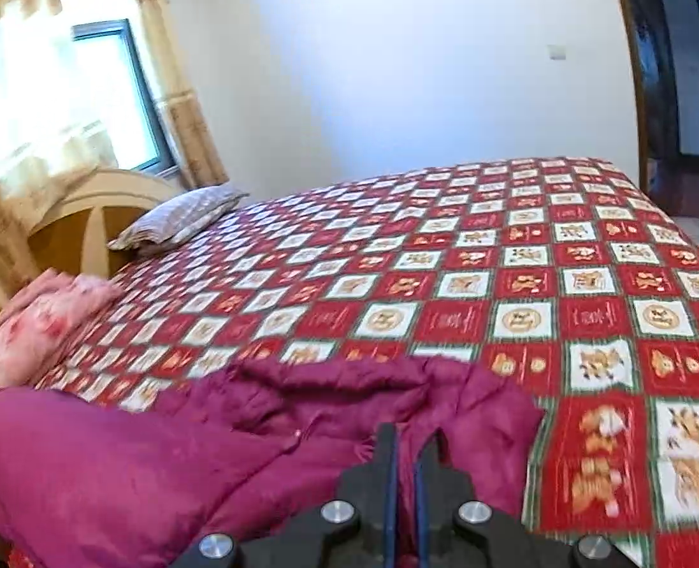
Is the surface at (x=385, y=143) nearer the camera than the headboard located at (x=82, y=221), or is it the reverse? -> the headboard located at (x=82, y=221)
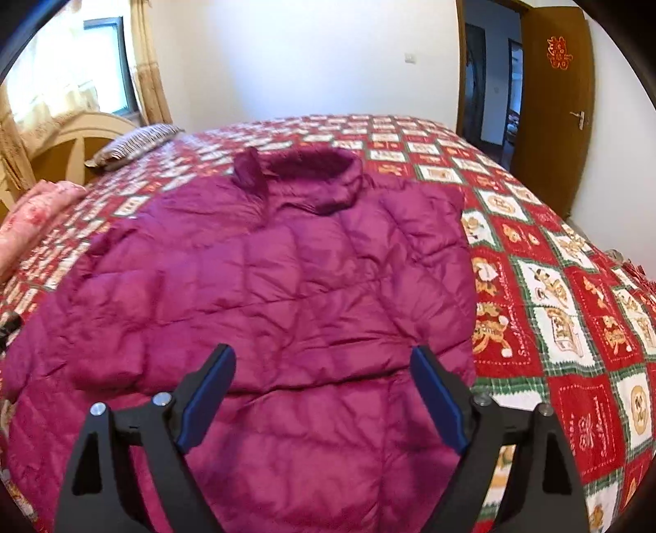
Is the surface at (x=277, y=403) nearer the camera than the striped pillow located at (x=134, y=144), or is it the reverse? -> the surface at (x=277, y=403)
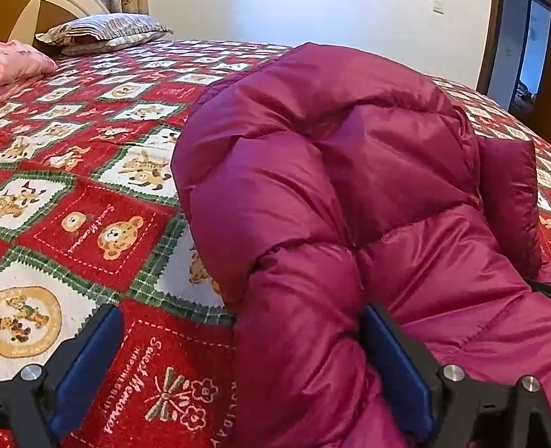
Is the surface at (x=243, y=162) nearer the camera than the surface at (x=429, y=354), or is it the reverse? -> the surface at (x=429, y=354)
